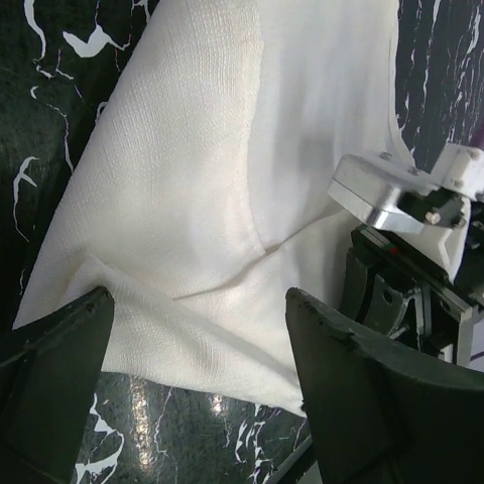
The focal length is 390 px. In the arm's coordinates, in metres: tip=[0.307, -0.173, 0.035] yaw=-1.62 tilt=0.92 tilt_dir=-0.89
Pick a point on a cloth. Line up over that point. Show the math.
Cloth: pixel (195, 211)
Going straight down, the gripper lands at: (150, 276)
Gap right in the picture ≈ 0.025 m
Gap up in the picture ≈ 0.024 m
Picture right, in the arm's axes = (cos(yaw), sin(yaw)) = (cos(-1.62), sin(-1.62)) = (-0.049, -0.999)
Picture up, in the arm's axes = (-sin(yaw), cos(yaw)) = (0.999, -0.049)
Move = gap right * picture right + gap up * picture up = 0.025 * (-0.049, -0.999) + 0.024 * (0.999, -0.049) = (0.023, -0.026) m
New position = tip + move = (0.307, -0.173) + (0.023, -0.026) = (0.330, -0.199) m
Length of the move = sqrt(0.023^2 + (-0.026)^2) = 0.035 m
Already lined up (within 0.02 m)? 0.035 >= 0.02, so no
